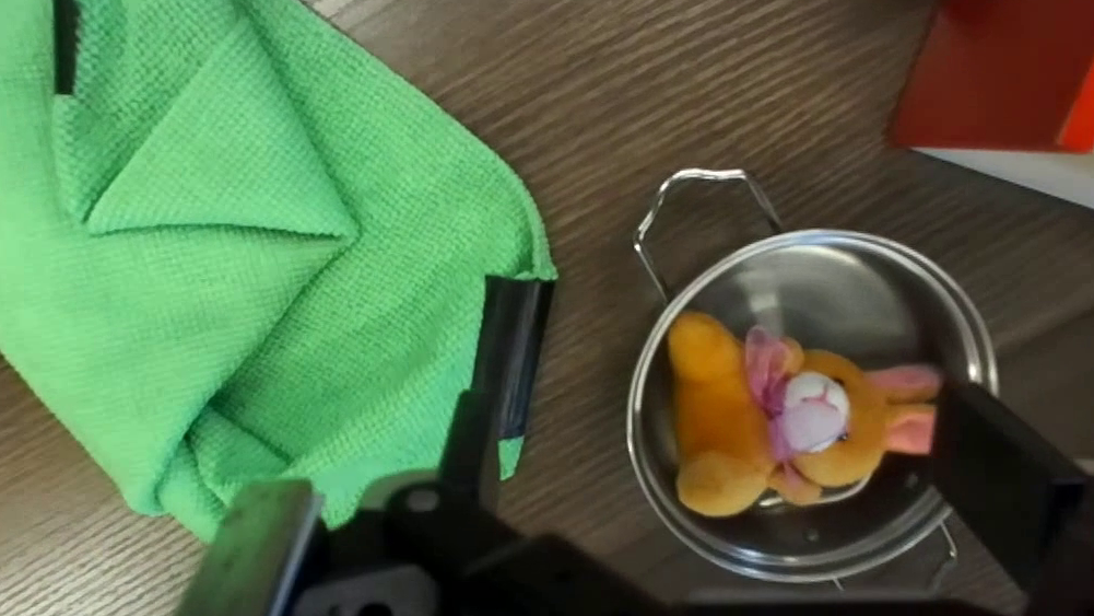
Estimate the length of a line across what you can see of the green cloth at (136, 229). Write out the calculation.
Real size ~ 12.1 cm
Endpoints: (23, 377), (307, 10)
Size in the image = sqrt((307 - 23)**2 + (377 - 10)**2) = 464 px
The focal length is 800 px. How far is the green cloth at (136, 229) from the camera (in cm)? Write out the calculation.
Depth = focal length * real size / size in the image = 800 * 12.1 / 464 = 20.9 cm
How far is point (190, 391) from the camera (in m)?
0.210
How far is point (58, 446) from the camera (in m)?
0.237
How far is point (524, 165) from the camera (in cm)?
22.0
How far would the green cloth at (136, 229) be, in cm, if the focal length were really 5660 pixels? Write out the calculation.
Depth = focal length * real size / size in the image = 5660 * 12.1 / 464 = 147.6 cm
